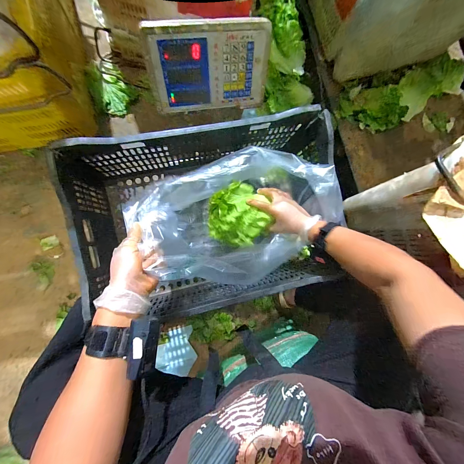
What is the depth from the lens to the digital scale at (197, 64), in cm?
44.7
